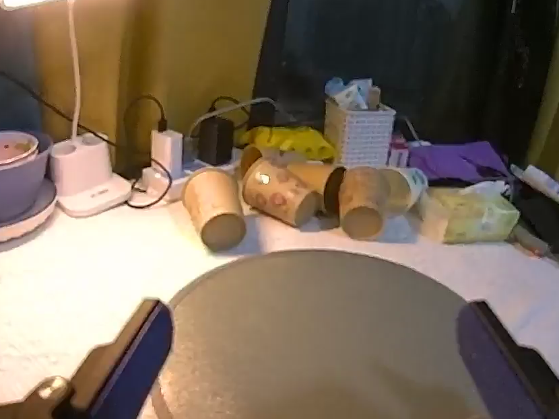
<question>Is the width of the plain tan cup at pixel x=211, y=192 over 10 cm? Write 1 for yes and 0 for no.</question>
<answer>0</answer>
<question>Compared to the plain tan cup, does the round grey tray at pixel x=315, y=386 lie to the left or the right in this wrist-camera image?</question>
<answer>Right</answer>
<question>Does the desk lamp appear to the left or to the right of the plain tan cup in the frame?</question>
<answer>Left</answer>
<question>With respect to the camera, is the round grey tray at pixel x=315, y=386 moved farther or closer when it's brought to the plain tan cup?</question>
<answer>Farther</answer>
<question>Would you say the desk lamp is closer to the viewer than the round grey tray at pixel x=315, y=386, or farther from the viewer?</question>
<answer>Farther</answer>
